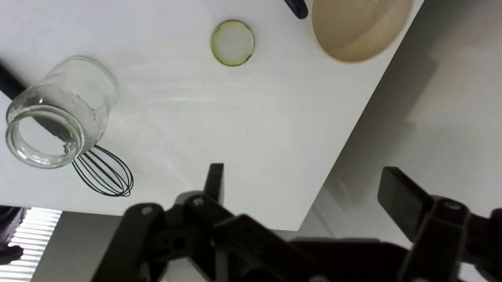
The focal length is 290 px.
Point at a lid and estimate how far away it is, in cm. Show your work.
Position in the image: (232, 43)
Edge pixels: (232, 19), (232, 66)
Apparent size = 66 − 19 = 47 px
True size ≈ 6.7 cm
Depth = focal length × true size ÷ apparent size = 290 × 6.7 ÷ 47 = 41.3 cm
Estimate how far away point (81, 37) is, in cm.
38.3
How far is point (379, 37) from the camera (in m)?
0.425
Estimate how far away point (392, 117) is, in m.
0.709
